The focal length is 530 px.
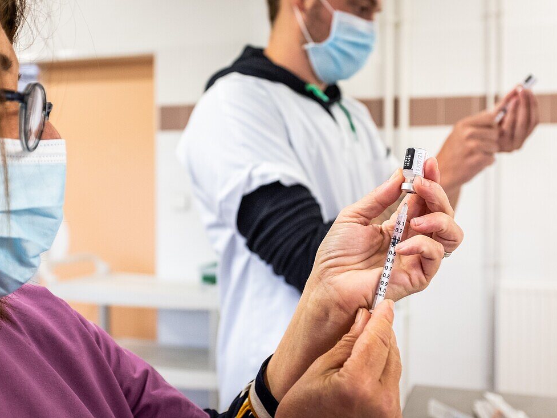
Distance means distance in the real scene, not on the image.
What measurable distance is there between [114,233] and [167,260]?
1.29ft

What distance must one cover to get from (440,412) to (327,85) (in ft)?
2.51

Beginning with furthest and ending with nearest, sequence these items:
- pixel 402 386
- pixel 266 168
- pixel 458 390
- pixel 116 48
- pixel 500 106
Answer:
pixel 116 48, pixel 402 386, pixel 458 390, pixel 500 106, pixel 266 168

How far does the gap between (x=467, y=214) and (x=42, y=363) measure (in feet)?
6.73

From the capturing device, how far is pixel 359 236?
544mm

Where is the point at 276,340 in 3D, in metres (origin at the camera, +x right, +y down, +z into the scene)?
(0.00, 0.24, 0.96)

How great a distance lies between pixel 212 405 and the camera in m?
2.25

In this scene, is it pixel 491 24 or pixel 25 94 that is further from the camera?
pixel 491 24

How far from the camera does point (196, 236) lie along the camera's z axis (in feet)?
8.41

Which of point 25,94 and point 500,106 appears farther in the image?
point 500,106

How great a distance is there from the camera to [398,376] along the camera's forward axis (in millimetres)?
470

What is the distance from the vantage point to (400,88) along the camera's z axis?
7.68 ft

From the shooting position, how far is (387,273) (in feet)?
1.73

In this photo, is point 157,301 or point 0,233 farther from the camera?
point 157,301

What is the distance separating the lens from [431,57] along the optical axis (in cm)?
235

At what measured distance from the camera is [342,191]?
1.04 m

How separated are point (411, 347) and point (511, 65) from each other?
1303 mm

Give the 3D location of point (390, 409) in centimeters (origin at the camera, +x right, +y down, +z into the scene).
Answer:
(9, 17, 44)

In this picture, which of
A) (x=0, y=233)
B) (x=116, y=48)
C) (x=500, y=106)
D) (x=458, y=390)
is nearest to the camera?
(x=0, y=233)

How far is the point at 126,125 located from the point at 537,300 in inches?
83.9

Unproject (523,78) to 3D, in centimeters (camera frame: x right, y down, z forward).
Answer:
(105, -56, 225)

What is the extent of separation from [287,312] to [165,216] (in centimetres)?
175

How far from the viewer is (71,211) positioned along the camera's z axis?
286cm
